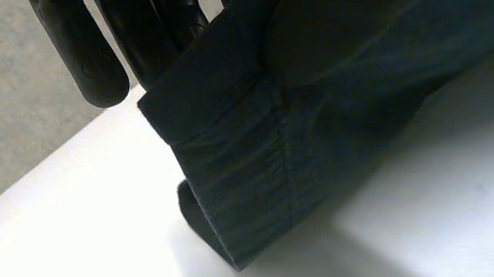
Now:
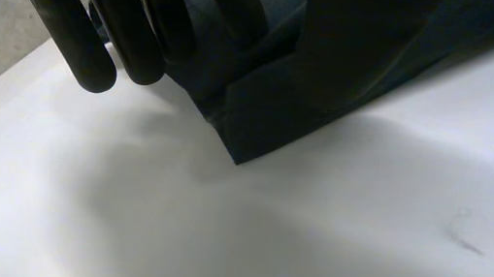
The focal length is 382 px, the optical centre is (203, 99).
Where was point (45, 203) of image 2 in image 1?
[161, 179]
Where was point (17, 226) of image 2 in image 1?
[149, 187]
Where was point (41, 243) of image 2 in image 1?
[158, 196]
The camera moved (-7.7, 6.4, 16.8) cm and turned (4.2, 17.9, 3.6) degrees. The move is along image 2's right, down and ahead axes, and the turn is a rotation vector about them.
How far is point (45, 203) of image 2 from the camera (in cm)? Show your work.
In image 1: (161, 179)
Lens distortion: small
With the camera's turn undone = (161, 179) rotated by (-4.2, -17.9, -3.6) degrees = (36, 224)
Shift in y = 224 - 203 = 21 px
Pixels from centre = 224 - 99 = 125 px
Depth = (focal length * move down - pixels from centre * move ahead) / shift = (382 * 6.4 - 125 * 16.8) / 21 = (2444.8 - 2100) / 21 = 344.8 / 21 = 16.4 cm
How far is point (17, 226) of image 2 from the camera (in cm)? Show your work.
In image 1: (149, 187)
Lens distortion: small
With the camera's turn undone = (149, 187) rotated by (-4.2, -17.9, -3.6) degrees = (22, 235)
Shift in y = 235 - 226 = 9 px, too small to triangulate
Depth by eye: about 16.2 cm
